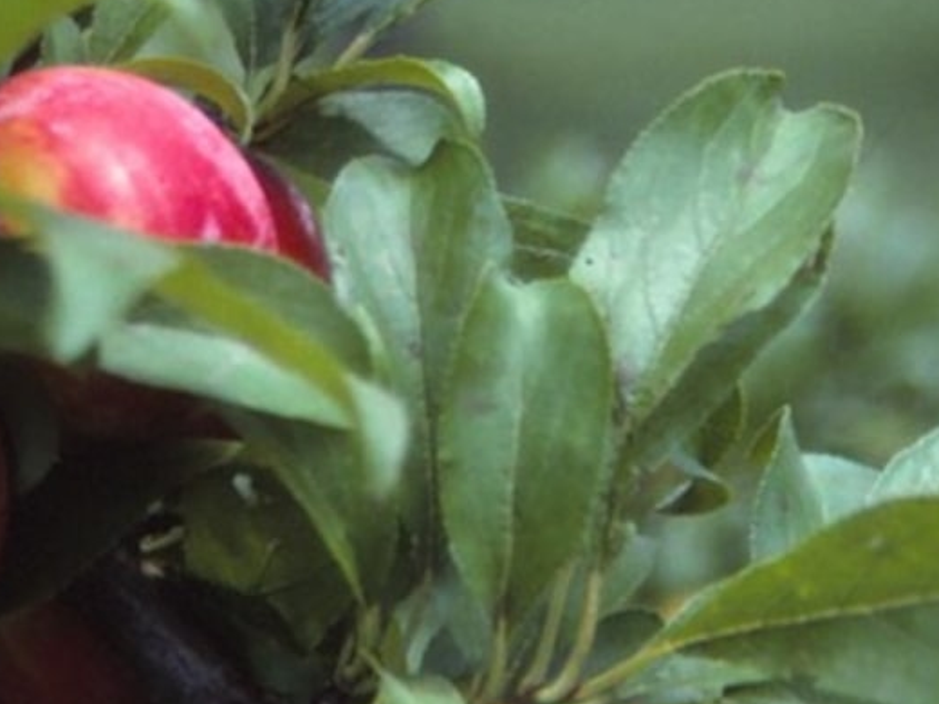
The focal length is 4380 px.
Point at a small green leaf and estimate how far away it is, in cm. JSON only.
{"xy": [418, 275], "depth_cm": 56.7}
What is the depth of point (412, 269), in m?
0.567
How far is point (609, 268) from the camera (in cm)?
57.7
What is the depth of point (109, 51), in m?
0.604
